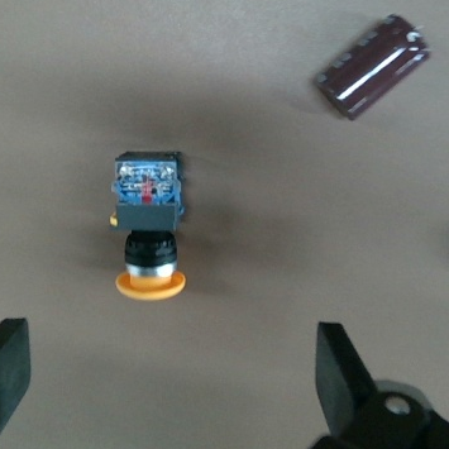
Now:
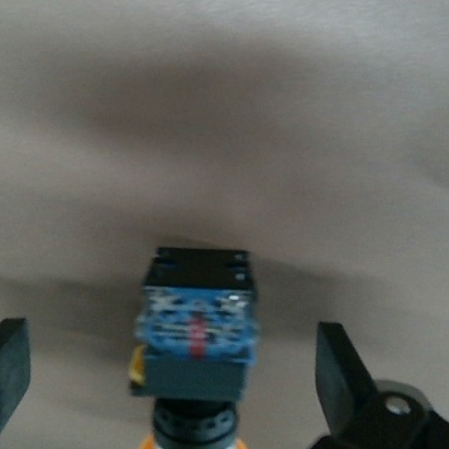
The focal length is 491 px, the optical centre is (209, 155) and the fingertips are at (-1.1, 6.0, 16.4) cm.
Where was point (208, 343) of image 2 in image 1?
[153, 194]
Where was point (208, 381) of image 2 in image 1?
[154, 217]
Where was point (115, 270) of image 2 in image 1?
[101, 166]
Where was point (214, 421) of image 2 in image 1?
[160, 245]
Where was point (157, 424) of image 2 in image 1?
[127, 251]
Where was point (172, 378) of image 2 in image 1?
[133, 216]
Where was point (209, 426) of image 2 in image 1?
[156, 248]
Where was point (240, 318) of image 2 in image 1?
[170, 178]
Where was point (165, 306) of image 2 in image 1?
[127, 173]
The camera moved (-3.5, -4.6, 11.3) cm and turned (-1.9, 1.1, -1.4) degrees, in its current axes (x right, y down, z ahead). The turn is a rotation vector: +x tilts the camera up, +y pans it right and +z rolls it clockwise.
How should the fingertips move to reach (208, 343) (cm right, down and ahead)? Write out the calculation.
Match in image 1: (153, 194)
Lens distortion: small
Without the rotation = (153, 194) rotated by (1.9, -1.1, 1.4) degrees = (143, 176)
Disparity in y = 176 - 343 = -167 px
Pixels from centre = 176 - 155 = 21 px
Depth = (focal length * move down - pixels from centre * move ahead) / disparity = (491 * (-4.6) - 21 * 11.3) / (-167) = (-2258.6 - 237.3) / (-167) = -2495.9 / (-167) = 14.9 cm
Right of the camera = (x - centre x) * depth / focal length = (208 - 209) * 14.9 / 491 = 0.0 cm
Down from the camera = (y - centre y) * depth / focal length = (343 - 155) * 14.9 / 491 = 5.7 cm
From the fingertips = (right, down, depth) - fingertips = (0.0, 5.7, 14.9) - (-1.1, 6.0, 16.4) = (1.1, -0.3, -1.5) cm
Would the fingertips close on that exact spot? yes
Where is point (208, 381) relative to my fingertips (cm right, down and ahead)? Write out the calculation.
Match in image 1: (154, 217)
Lens distortion: small
Without the rotation = (154, 217) rotated by (1.9, -1.1, 1.4) degrees = (143, 199)
Disparity in y = 199 - 381 = -182 px
Pixels from centre = 199 - 155 = 44 px
Depth = (focal length * move down - pixels from centre * move ahead) / disparity = (491 * (-4.6) - 44 * 11.3) / (-182) = (-2258.6 - 497.2) / (-182) = -2755.8 / (-182) = 15.1 cm
Right of the camera = (x - centre x) * depth / focal length = (208 - 209) * 15.1 / 491 = 0.0 cm
Down from the camera = (y - centre y) * depth / focal length = (381 - 155) * 15.1 / 491 = 7.0 cm
From the fingertips = (right, down, depth) - fingertips = (0.0, 7.0, 15.1) - (-1.1, 6.0, 16.4) = (1.1, 1.0, -1.3) cm
Would the fingertips close on that exact spot? yes
